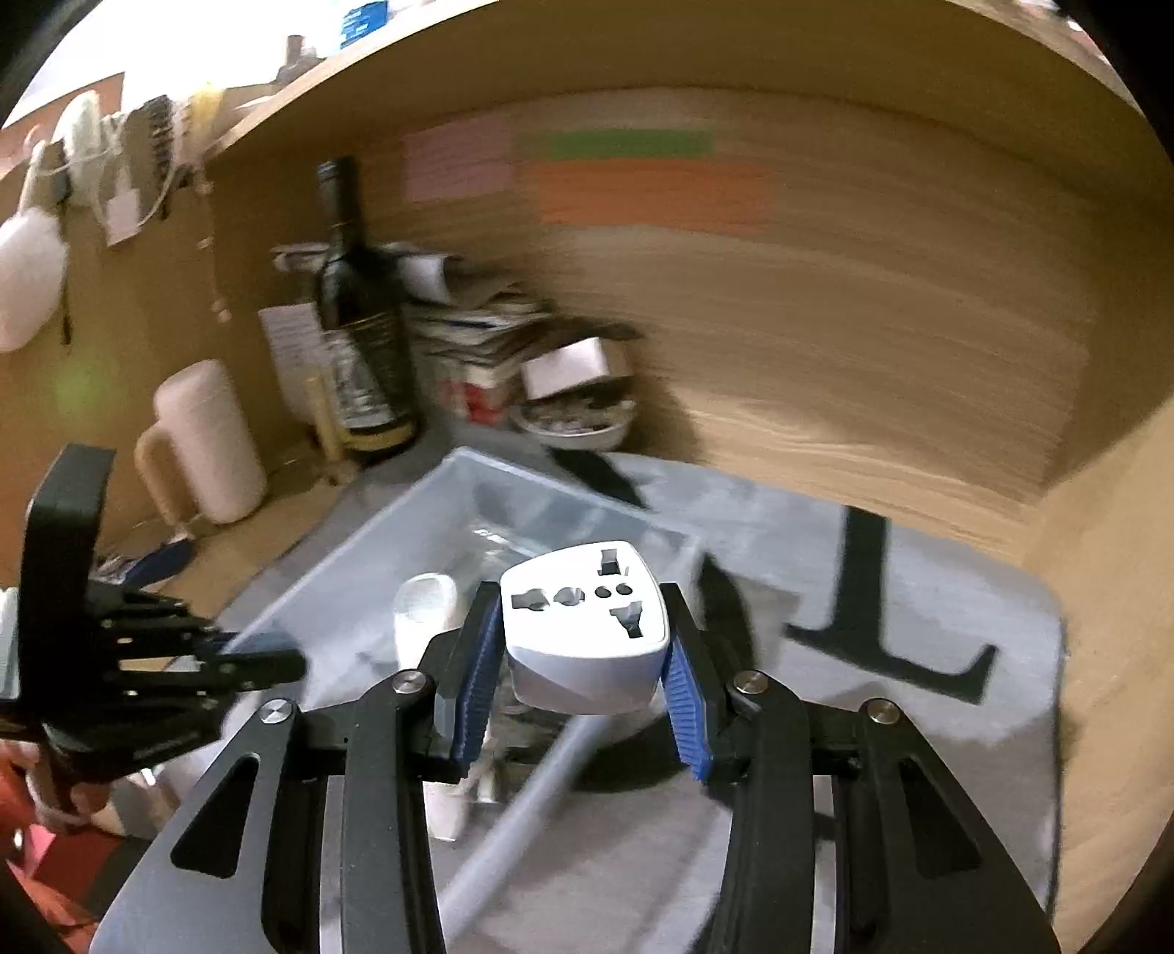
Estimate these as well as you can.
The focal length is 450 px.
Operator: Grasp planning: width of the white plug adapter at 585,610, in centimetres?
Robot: 3.7 cm
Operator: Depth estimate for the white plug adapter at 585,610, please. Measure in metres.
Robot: 0.103 m
